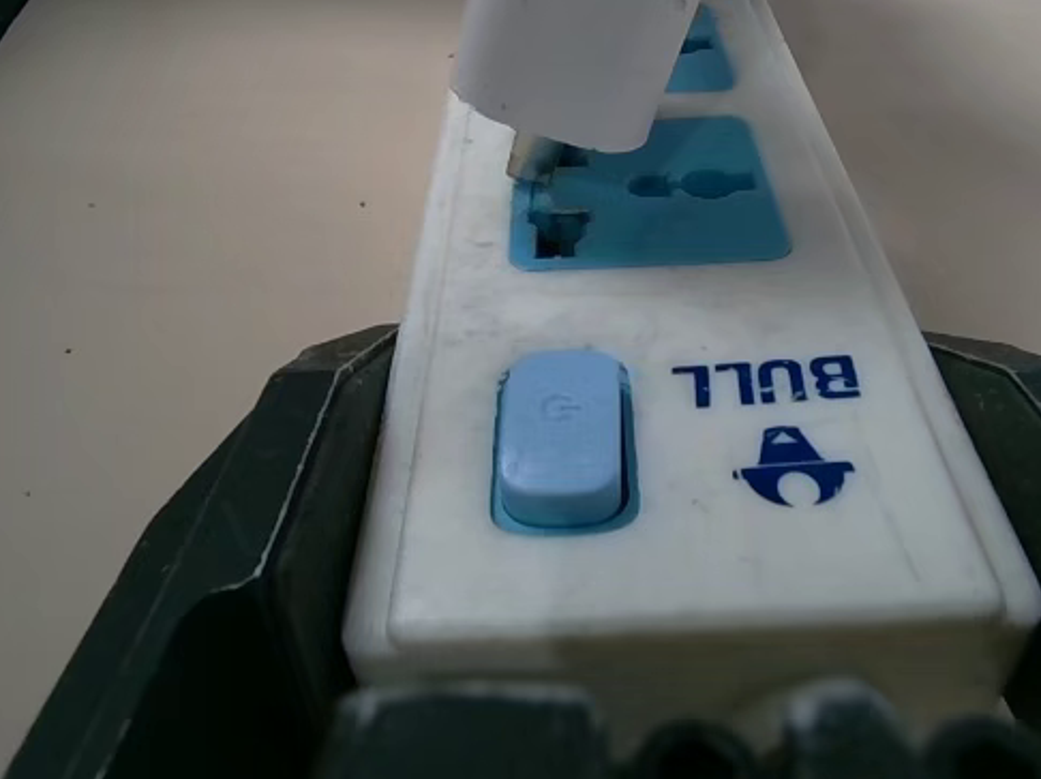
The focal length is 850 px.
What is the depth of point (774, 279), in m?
0.086
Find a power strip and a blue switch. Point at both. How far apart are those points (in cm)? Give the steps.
Power strip: pixel (759, 574), depth ≈ 6.4 cm
Blue switch: pixel (560, 429), depth ≈ 7.3 cm
Offset across the image ≈ 1.8 cm
Depth offset = 7.3 - 6.4 = 0.9 cm
Straight-line distance = sqrt(offset across the image^2 + depth offset^2) = sqrt(1.8^2 + 0.9^2) = 2.0 cm
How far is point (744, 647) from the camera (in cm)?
6.2
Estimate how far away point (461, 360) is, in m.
0.081
